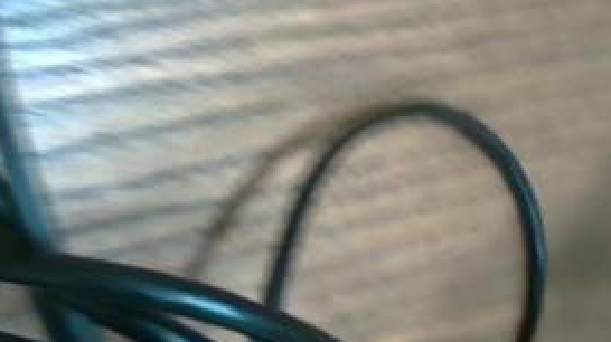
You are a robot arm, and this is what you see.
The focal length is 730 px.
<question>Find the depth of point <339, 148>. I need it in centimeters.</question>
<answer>around 18.7 centimeters</answer>
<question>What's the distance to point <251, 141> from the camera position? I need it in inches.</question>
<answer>around 6.8 inches</answer>
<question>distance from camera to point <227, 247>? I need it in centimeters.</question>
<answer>around 17.3 centimeters</answer>
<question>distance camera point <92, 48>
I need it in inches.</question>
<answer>around 6.0 inches</answer>
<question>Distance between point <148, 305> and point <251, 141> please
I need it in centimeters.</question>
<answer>around 6.5 centimeters</answer>
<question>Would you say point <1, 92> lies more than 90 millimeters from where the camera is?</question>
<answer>yes</answer>
